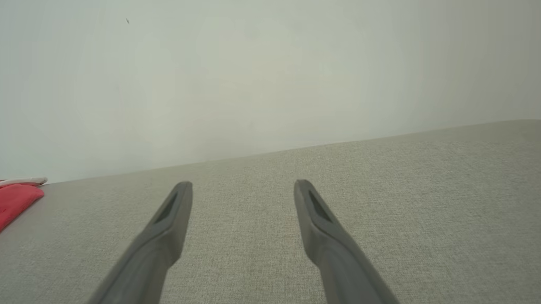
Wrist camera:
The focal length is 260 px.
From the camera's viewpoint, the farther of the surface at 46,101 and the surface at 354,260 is the surface at 46,101.
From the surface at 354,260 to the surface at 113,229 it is 288 millimeters.
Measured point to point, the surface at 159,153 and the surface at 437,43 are 587 millimeters apart.
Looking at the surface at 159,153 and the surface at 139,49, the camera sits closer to the surface at 139,49.
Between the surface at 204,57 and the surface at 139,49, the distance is 133 millimeters.
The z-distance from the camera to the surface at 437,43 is 454 millimeters.
